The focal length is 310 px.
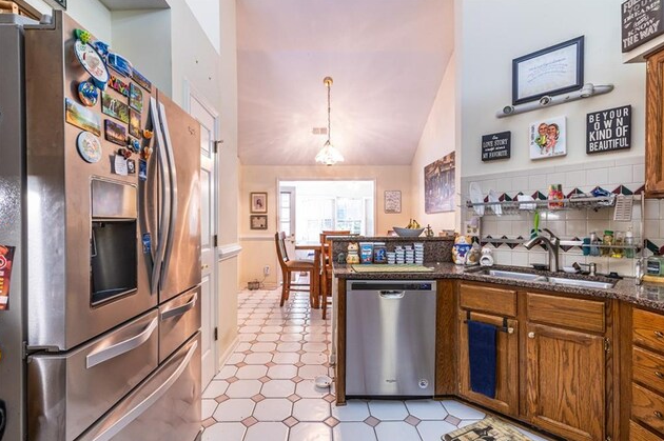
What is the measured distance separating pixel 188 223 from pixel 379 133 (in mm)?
3993

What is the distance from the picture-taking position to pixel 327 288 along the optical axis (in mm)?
3871

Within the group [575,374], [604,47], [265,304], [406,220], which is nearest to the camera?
[575,374]

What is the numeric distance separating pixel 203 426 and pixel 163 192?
4.78ft

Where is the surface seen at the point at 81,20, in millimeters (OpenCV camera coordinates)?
(-1254, -1003, 1534)

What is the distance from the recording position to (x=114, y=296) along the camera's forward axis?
38.5 inches

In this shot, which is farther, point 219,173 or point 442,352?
point 219,173

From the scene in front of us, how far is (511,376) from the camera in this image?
1.75 metres

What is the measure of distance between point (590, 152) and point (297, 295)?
4.05 m

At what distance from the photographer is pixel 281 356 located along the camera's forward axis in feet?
8.83

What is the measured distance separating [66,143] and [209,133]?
164 centimetres

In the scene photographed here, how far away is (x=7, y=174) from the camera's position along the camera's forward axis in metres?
0.76

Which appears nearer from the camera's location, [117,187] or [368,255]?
[117,187]

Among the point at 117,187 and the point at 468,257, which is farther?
the point at 468,257

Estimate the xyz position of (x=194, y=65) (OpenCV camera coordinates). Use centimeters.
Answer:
(-93, -105, 207)

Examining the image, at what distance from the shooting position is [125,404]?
39.2 inches

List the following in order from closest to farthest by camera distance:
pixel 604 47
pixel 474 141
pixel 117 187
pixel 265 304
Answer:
pixel 117 187 < pixel 604 47 < pixel 474 141 < pixel 265 304

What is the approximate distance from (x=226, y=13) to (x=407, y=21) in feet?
6.07

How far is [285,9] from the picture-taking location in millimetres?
3131

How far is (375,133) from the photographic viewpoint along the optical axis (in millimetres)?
4894

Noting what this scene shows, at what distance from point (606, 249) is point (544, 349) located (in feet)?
2.52

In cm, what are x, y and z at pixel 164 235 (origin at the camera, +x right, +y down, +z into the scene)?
(-64, 6, 118)

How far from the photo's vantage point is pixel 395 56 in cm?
369
